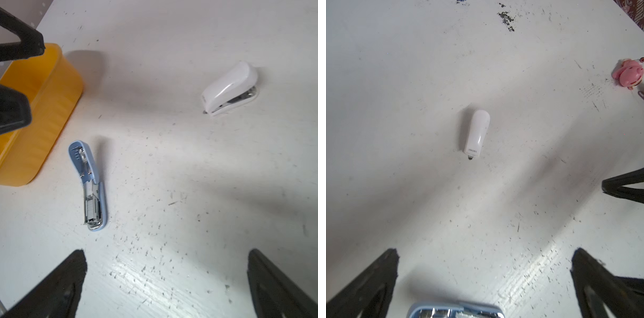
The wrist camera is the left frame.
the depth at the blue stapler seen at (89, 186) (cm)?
Roughly 24.0 centimeters from the viewpoint.

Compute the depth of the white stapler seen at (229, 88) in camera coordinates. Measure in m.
The white stapler seen at (229, 88) sits about 0.180 meters away.

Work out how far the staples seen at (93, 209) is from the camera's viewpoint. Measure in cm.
Depth: 22.5 centimeters.

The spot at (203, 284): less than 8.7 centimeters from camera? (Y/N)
N

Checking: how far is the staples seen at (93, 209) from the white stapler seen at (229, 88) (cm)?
It comes to 20.4 centimeters.

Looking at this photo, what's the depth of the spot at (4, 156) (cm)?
Looks like 26.1 centimeters.

